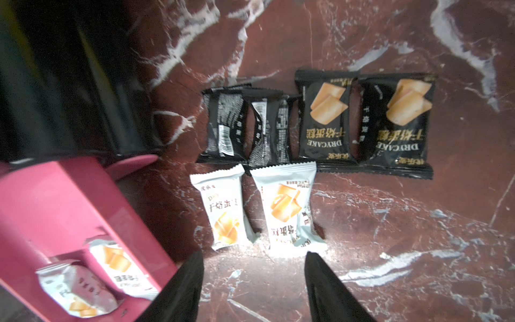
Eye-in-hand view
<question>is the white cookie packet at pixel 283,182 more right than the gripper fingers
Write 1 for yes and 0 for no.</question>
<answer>1</answer>
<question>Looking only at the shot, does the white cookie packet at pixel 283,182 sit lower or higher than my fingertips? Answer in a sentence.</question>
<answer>The white cookie packet at pixel 283,182 is higher in the shot.</answer>
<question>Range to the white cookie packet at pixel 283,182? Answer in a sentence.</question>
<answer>The depth is 16.1 cm.</answer>
